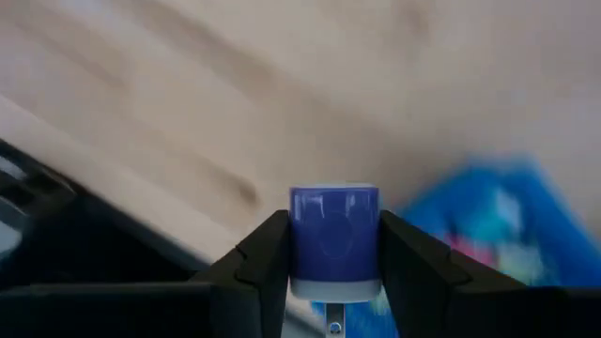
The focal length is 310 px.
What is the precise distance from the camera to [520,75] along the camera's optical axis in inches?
7.31

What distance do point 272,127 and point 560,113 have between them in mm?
189

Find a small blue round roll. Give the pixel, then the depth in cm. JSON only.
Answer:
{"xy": [335, 238], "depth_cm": 8.5}

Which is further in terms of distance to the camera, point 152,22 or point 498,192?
point 152,22

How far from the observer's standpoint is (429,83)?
199 mm

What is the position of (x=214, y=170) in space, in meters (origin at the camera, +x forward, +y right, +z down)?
(0.256, -0.074, 0.000)

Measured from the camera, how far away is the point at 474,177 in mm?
204

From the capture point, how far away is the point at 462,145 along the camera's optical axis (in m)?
0.207

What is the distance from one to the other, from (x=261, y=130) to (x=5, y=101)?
252 millimetres

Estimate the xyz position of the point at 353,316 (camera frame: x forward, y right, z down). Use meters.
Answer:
(0.210, 0.036, 0.102)

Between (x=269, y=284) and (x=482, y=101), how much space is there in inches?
7.55

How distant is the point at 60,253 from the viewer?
288mm

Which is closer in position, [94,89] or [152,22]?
[152,22]

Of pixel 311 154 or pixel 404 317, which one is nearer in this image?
pixel 404 317

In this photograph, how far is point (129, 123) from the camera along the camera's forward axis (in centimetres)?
25.9

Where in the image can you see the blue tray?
[498, 225]

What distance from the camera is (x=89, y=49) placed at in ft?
0.803

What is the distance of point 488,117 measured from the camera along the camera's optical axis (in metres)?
0.197

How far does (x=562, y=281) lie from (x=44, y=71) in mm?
415
